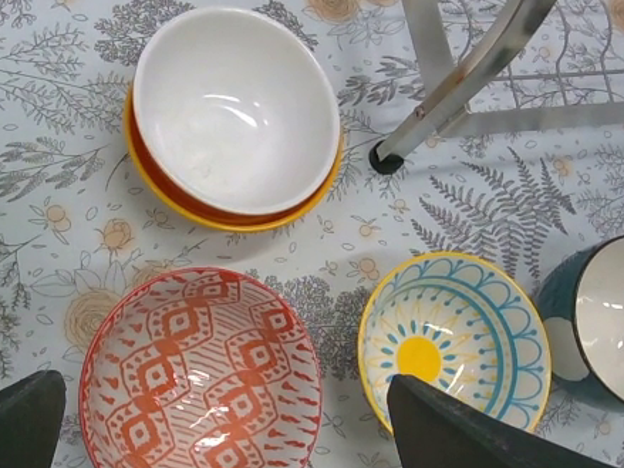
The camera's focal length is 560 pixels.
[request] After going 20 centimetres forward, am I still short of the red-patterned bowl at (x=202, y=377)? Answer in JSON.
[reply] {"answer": false}
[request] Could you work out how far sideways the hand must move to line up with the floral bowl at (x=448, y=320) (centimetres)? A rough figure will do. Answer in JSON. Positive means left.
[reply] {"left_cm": -14}
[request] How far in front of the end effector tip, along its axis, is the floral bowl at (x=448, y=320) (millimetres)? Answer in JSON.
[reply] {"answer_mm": 148}
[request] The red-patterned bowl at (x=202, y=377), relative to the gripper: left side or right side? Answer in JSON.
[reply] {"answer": "left"}
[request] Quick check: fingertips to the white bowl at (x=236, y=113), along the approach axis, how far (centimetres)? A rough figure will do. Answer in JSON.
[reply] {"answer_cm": 23}
